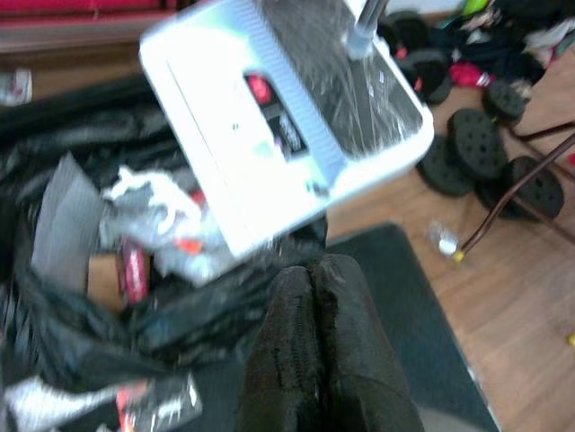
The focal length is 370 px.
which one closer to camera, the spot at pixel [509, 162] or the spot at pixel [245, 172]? the spot at pixel [245, 172]
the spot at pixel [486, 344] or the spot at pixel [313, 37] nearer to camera the spot at pixel [313, 37]
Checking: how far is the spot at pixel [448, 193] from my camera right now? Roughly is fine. 108 cm
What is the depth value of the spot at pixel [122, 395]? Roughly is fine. 65 cm
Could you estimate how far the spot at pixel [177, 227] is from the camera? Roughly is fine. 60 cm
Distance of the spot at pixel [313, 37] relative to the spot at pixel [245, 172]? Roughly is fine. 16 cm
